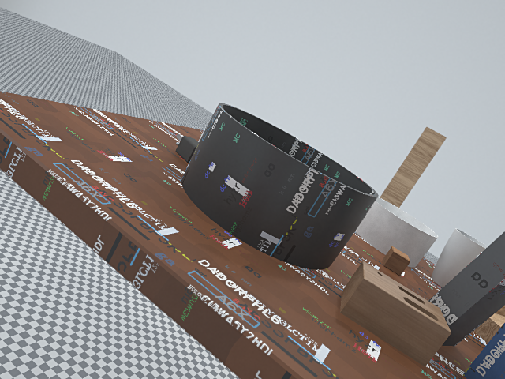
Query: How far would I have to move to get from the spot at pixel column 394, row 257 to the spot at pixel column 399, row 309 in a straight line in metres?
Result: ~0.244 m
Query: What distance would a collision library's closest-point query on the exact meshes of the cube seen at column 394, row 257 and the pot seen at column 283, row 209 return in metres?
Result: ~0.113 m
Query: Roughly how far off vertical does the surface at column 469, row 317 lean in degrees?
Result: ~10 degrees
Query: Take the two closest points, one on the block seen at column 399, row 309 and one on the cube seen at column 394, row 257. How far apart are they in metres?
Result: ~0.191 m
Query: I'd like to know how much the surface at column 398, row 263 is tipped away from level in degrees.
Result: ~90 degrees
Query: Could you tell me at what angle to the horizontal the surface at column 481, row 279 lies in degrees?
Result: ~90 degrees
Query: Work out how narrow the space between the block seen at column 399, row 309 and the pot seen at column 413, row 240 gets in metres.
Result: ~0.264 m
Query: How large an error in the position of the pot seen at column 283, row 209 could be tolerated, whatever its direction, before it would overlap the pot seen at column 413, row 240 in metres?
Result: ~0.152 m
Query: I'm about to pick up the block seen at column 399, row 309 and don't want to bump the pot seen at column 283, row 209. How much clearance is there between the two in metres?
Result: ~0.033 m
